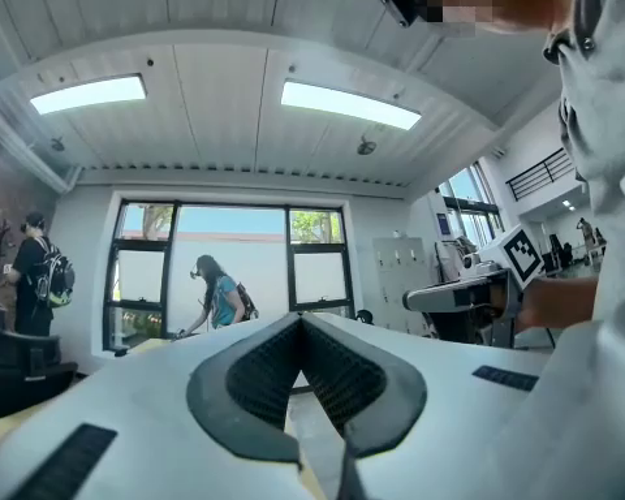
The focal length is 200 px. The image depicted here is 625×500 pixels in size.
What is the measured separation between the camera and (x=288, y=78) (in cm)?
97.7

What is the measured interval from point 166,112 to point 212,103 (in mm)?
516

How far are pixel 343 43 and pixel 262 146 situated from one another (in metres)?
1.400

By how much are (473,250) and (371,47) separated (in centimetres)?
368.4

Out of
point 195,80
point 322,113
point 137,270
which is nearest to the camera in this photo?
point 195,80

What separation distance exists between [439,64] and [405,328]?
2.873 m

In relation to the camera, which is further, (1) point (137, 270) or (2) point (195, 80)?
(1) point (137, 270)

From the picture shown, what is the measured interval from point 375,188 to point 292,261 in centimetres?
187.5

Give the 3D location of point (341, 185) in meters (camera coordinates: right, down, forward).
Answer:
(0.477, -1.014, 2.997)

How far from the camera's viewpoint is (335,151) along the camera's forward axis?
230.2 cm

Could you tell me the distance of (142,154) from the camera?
1.771m

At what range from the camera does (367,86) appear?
4.490ft

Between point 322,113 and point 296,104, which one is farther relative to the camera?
point 322,113

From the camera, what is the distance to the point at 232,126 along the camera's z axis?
1679mm

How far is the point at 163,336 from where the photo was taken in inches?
83.83

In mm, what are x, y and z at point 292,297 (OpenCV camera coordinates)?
(-281, 682, 2800)

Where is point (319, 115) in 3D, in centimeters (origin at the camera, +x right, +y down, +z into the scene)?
(9.3, -133.7, 168.1)

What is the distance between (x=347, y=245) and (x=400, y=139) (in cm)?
174.3

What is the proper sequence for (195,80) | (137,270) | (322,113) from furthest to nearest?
1. (137,270)
2. (322,113)
3. (195,80)

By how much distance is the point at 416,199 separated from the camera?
3.221 m

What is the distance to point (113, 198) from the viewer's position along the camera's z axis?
195.4 centimetres

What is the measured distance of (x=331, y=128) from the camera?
6.193ft
